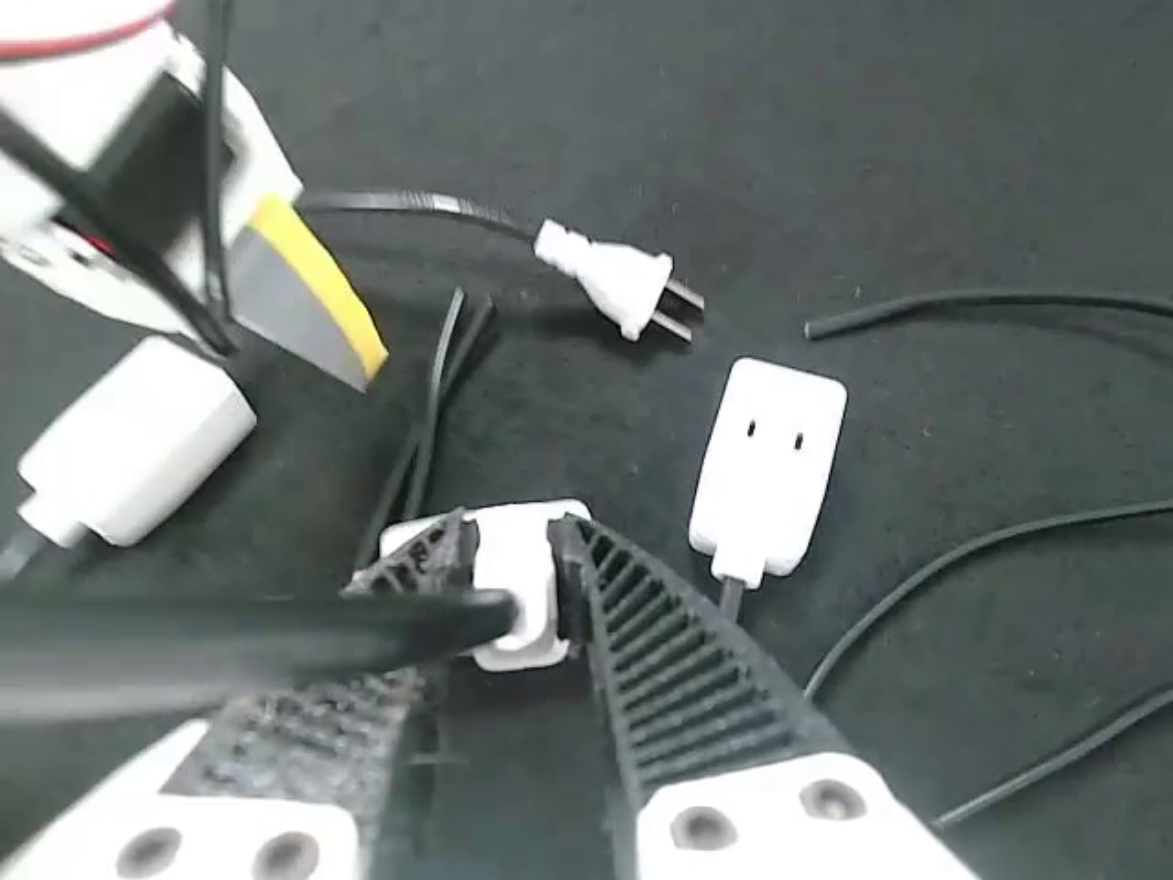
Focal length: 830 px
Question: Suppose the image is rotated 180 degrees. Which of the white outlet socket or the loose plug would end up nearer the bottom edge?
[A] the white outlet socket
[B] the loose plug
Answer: B

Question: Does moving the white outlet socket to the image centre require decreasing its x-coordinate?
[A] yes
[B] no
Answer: A

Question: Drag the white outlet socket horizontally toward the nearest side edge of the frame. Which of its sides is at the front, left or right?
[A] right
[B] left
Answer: A

